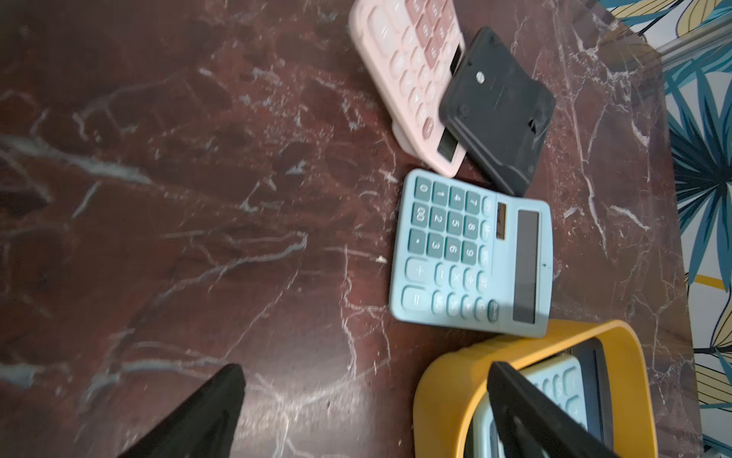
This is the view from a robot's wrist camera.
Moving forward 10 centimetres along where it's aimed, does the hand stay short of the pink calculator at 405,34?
Yes
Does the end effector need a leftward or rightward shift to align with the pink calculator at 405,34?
Right
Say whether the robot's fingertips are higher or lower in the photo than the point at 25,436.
Higher
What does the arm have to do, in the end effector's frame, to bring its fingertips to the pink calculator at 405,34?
Right: 2.8 centimetres, up: 12.1 centimetres, forward: 15.5 centimetres
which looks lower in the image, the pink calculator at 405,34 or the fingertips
The fingertips
